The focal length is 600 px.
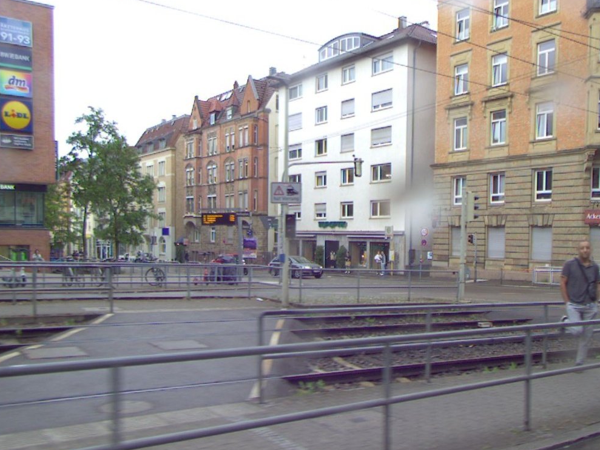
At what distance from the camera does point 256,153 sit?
206 feet

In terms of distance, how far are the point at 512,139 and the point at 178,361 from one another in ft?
113

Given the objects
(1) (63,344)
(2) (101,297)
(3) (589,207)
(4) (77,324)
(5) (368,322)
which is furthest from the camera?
(3) (589,207)

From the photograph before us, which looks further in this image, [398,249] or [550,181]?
[398,249]

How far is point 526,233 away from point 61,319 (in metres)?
32.0

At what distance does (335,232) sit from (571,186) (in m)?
21.6

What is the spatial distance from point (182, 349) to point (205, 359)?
2.29ft

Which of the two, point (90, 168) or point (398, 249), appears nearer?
point (398, 249)

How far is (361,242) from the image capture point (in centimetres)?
5371

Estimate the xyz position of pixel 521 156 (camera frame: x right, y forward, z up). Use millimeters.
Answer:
(13758, 37558, 4035)

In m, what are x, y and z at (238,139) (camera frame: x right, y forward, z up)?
(-6.57, 64.81, 8.72)

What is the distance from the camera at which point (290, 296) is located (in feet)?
48.9

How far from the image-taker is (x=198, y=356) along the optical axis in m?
8.03

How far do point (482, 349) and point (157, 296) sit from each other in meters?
7.77

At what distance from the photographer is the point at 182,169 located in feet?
249

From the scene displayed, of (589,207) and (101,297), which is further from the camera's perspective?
(589,207)

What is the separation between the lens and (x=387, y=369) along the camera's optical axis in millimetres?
8347

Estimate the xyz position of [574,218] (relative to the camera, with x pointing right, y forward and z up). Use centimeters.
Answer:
(1583, 3458, 37)

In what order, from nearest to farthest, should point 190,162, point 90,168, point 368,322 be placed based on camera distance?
1. point 368,322
2. point 90,168
3. point 190,162

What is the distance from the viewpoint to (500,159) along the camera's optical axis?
38709 millimetres

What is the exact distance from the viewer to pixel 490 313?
15.6 m

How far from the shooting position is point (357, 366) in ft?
26.4

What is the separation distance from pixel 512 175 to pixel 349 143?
1642cm
